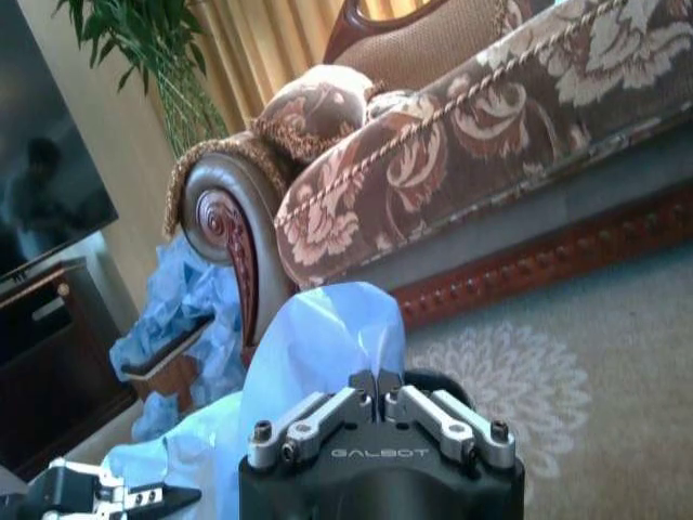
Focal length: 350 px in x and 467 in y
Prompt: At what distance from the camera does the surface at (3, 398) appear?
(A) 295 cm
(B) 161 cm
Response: (B) 161 cm

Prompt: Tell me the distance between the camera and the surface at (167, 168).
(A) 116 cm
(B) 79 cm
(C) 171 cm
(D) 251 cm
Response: (D) 251 cm

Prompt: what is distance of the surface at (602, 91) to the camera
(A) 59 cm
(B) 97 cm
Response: (A) 59 cm

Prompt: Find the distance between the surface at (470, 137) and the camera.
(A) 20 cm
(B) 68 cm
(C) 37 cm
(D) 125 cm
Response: (B) 68 cm

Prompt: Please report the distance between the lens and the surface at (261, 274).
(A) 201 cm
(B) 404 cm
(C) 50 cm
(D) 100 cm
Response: (D) 100 cm

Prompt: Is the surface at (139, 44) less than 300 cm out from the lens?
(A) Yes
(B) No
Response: (A) Yes

